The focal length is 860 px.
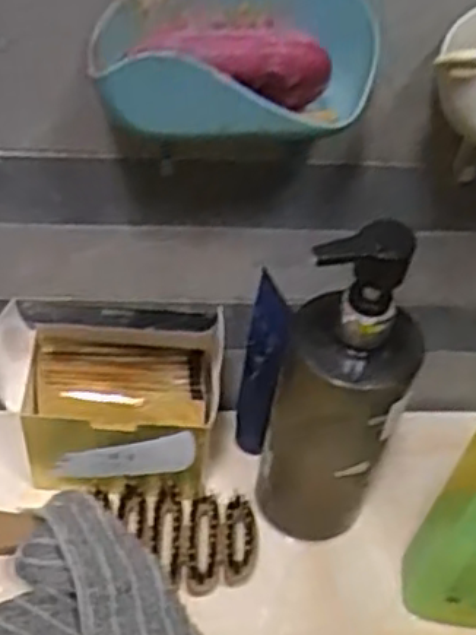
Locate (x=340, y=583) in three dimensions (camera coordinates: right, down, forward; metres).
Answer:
(0.061, 0.156, 0.490)

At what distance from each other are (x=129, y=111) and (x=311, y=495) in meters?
0.230

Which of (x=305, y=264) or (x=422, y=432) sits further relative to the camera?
(x=422, y=432)

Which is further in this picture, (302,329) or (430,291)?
(430,291)

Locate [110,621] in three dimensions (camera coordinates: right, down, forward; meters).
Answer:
(-0.068, 0.161, 0.434)

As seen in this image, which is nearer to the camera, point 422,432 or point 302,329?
point 302,329

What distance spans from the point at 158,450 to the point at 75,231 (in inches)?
5.10

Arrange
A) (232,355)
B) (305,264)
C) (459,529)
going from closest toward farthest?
(459,529)
(305,264)
(232,355)

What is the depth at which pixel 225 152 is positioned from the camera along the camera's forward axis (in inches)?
17.68

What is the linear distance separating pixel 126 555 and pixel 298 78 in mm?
252

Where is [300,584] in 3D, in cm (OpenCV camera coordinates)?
(3.7, 15.5, 48.4)

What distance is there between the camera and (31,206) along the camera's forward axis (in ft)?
1.527

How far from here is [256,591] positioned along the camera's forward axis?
0.485 m

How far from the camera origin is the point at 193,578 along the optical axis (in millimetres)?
480

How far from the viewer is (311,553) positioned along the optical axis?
1.664 ft

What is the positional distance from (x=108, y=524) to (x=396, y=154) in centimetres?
24.9

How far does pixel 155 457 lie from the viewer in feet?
1.626

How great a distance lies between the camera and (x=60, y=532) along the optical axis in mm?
453

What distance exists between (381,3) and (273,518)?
0.915ft

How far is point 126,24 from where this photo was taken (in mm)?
399

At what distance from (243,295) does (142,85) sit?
0.172m

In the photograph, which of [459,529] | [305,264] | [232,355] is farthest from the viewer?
[232,355]

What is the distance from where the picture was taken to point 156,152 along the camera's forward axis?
443 mm
